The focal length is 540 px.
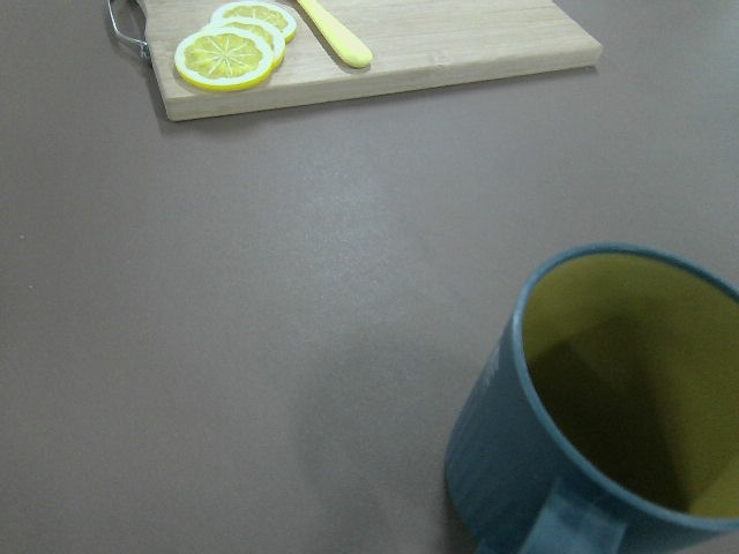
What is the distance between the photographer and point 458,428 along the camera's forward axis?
7.88 inches

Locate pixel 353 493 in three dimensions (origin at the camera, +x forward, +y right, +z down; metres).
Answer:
(0.205, -0.006, 0.081)

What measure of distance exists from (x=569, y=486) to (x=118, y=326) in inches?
7.63

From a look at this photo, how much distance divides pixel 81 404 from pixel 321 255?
126 mm

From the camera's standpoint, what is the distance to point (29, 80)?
335 mm

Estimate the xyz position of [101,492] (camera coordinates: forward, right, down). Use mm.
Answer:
(195, -98, 77)

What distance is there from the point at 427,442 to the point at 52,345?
0.536ft

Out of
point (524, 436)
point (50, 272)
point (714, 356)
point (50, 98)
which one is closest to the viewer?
point (524, 436)

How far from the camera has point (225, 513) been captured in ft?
0.642

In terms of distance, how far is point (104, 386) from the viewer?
0.719ft

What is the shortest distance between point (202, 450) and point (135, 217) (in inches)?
5.19

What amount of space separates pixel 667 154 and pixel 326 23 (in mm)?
251

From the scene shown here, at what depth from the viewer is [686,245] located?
0.313 m

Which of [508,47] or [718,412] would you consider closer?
[718,412]

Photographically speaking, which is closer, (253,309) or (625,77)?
(253,309)

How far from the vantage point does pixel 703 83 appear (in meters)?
0.433

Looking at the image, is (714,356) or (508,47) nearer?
(714,356)

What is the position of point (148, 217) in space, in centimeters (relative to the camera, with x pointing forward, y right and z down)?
(27.7, -11.4, -3.2)

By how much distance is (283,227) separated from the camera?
0.930 feet

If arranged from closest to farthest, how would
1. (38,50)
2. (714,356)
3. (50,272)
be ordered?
(714,356) → (50,272) → (38,50)

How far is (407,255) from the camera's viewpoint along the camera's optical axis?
282 millimetres

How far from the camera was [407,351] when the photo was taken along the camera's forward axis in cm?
24.6

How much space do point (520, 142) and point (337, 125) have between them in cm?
12.1
